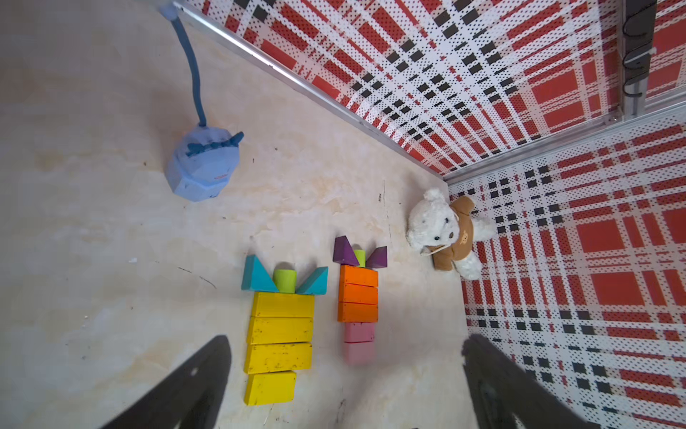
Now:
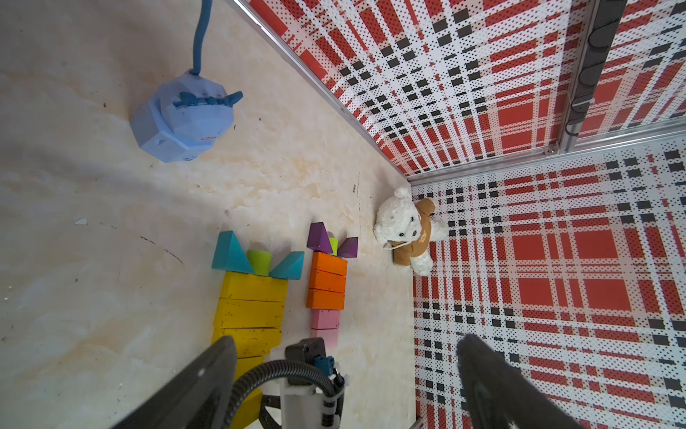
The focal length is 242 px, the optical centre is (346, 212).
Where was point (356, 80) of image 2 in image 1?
[369, 92]
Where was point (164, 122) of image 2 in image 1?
[184, 170]
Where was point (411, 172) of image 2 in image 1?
[446, 170]
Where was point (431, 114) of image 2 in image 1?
[454, 107]
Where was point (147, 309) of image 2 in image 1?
[188, 330]
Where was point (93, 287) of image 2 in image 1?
[144, 313]
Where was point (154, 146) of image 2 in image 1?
[182, 190]
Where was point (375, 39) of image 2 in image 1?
[378, 49]
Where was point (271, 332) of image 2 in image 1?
[301, 346]
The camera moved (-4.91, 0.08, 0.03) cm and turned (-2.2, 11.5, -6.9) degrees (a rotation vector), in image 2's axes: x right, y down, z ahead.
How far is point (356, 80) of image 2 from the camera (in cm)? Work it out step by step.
In image 1: (369, 92)
Lens distortion: small, but non-square pixels can throw off triangulation
Estimated depth ≈ 55.6 cm
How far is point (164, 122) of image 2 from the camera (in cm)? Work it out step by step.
In image 1: (184, 170)
Lens distortion: small
Corrected for the turn = (184, 170) rotated by (2.2, -11.5, 6.9) degrees = (108, 126)
Shift in x = 108 − 164 = -56 px
Pixels from centre = 108 − 346 = -238 px
Depth = (focal length × move right − pixels from centre × move ahead) / shift = (242 × (-4.91) − (-238) × 0.03) / (-56) = (-1188.22 − (-7.14)) / (-56) = -1181.08 / (-56) = 21.1 cm
